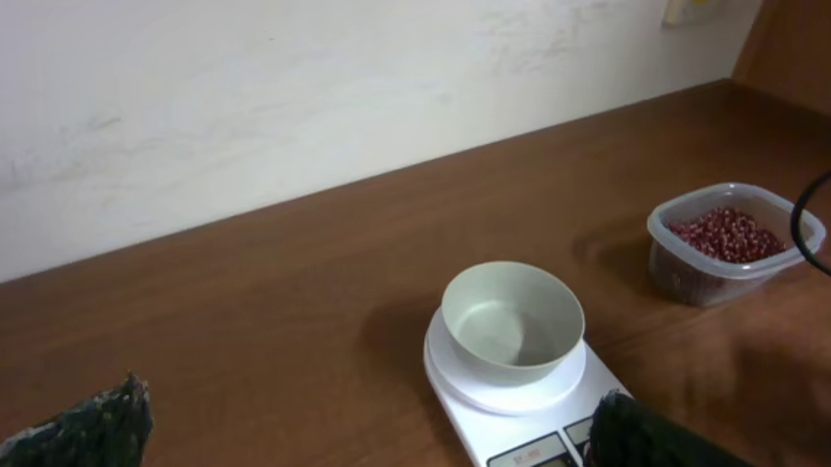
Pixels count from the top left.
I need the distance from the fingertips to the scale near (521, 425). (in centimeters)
34.4
